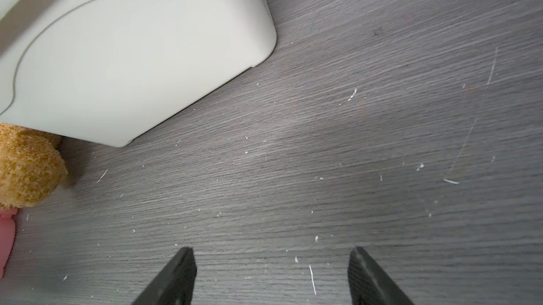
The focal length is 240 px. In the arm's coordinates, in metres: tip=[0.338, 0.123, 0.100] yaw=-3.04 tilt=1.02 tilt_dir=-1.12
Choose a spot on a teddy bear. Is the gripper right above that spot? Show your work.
Teddy bear: pixel (4, 156)
Spot straight below the gripper: (339, 255)
Error right in the image ≈ -0.422 m
Error up in the image ≈ 0.104 m
Image right, in the arm's axes = (cos(yaw), sin(yaw)) = (cos(-3.04), sin(-3.04)) = (-0.995, -0.101)
Image up, in the arm's axes = (-sin(yaw), cos(yaw)) = (0.101, -0.995)
Move = error right × image right + error up × image up = -0.422 × (-0.995, -0.101) + 0.104 × (0.101, -0.995) = (0.430, -0.061) m
Goal = tip + move = (0.338, 0.123) + (0.430, -0.061) = (0.768, 0.062) m
Distance to move = √(0.430² + (-0.061)²) = 0.434 m
Lined up (within 0.02 m)? 0.434 ≥ 0.02, so no
